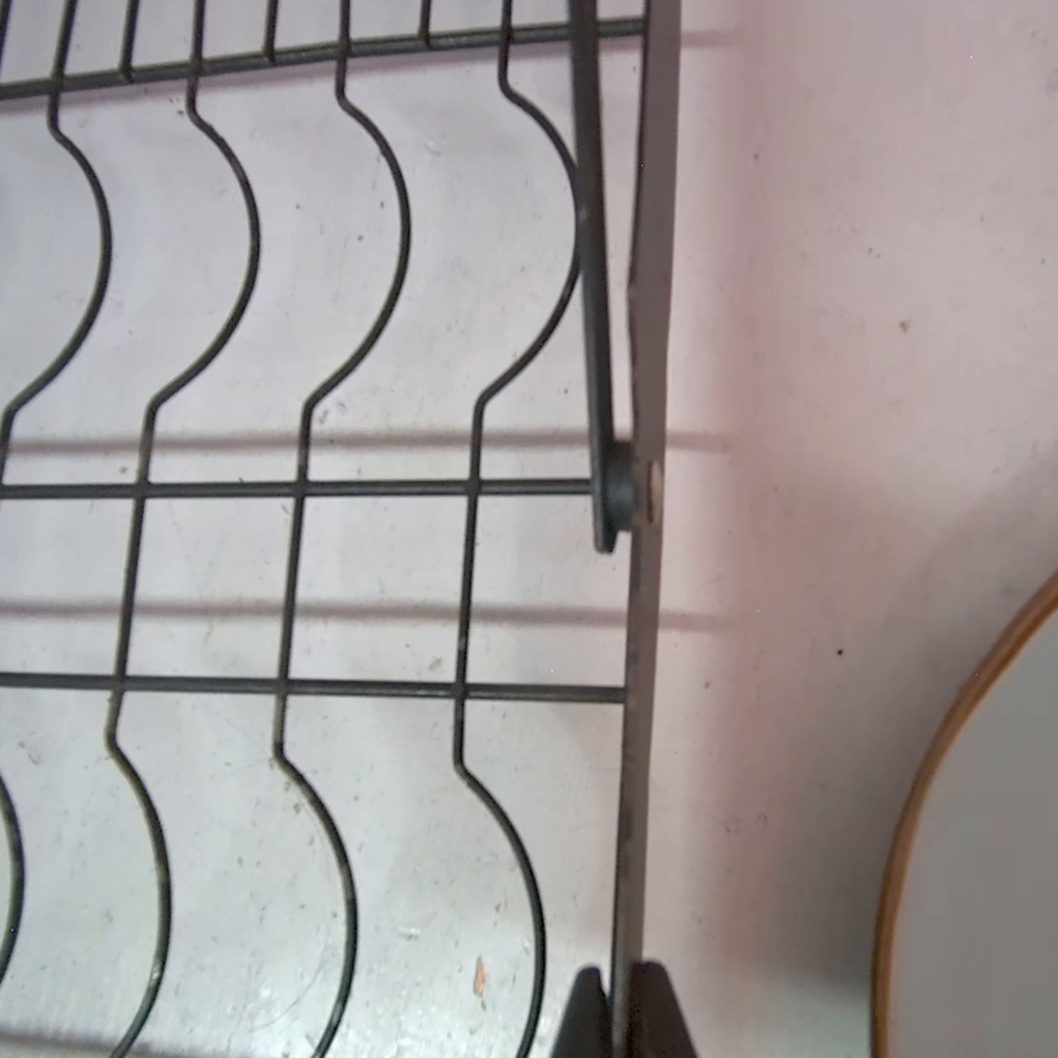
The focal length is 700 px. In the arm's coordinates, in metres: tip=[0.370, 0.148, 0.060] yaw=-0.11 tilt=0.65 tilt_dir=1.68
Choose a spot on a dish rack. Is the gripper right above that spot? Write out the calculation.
Dish rack: at (154, 653)
Where the gripper would land: (635, 923)
Error right in the image ~ -0.098 m
Error up in the image ~ 0.050 m
Image right, in the arm's axes = (cos(yaw), sin(yaw)) = (cos(-0.11), sin(-0.11)) = (0.994, -0.110)
Image up, in the arm's axes = (-sin(yaw), cos(yaw)) = (0.110, 0.994)
Move = error right * image right + error up * image up = -0.098 * (0.994, -0.110) + 0.050 * (0.110, 0.994) = (-0.092, 0.060) m
Target = tip + move = (0.370, 0.148) + (-0.092, 0.060) = (0.278, 0.208) m
Distance to move = sqrt((-0.092)**2 + 0.060**2) = 0.110 m
Lined up (within 0.02 m)? 0.110 >= 0.02, so no
